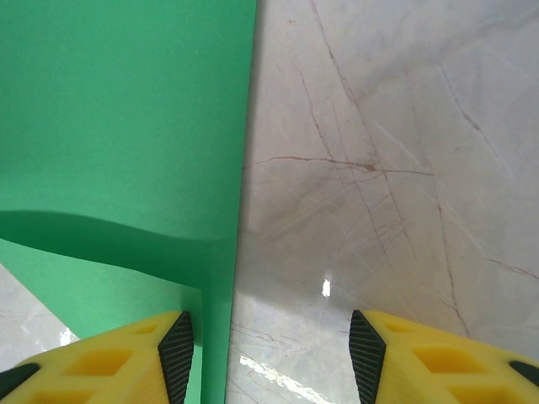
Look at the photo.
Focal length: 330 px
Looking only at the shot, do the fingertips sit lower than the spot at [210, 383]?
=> no
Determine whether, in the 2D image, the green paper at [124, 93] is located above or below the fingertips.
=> above
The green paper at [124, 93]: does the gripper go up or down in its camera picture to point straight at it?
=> up
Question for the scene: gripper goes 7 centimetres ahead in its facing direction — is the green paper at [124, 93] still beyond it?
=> no
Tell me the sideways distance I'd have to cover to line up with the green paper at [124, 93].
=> 4 centimetres left
